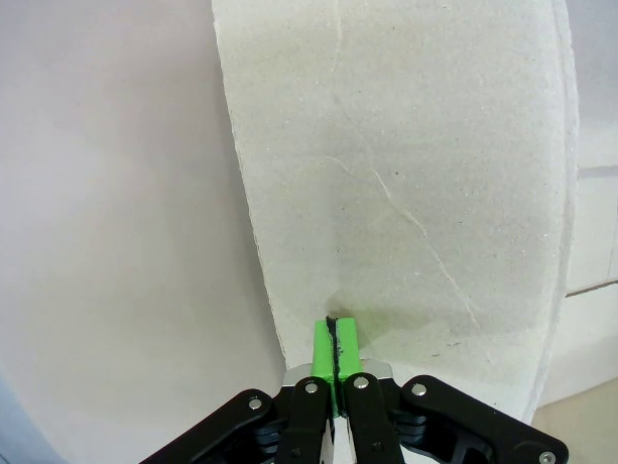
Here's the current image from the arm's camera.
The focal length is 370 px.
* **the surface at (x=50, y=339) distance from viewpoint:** 25 centimeters
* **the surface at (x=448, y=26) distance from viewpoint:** 10 centimeters
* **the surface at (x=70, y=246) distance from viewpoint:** 22 centimeters
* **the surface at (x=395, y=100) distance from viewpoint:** 12 centimeters
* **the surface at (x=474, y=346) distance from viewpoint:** 14 centimeters
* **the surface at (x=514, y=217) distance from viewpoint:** 12 centimeters
